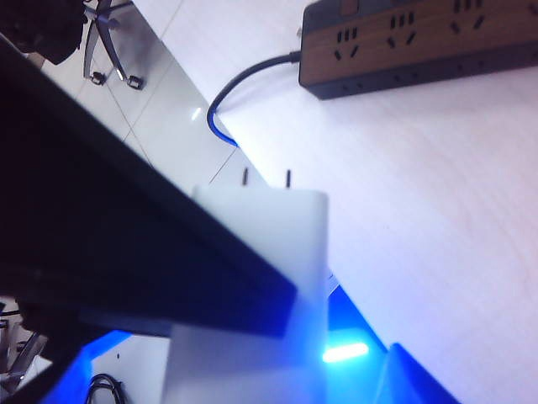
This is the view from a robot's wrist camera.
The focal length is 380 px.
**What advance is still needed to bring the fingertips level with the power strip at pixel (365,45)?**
About 240 mm

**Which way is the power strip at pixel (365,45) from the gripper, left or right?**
Right

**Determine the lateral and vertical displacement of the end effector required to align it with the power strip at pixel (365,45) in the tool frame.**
71 mm right; 31 mm up

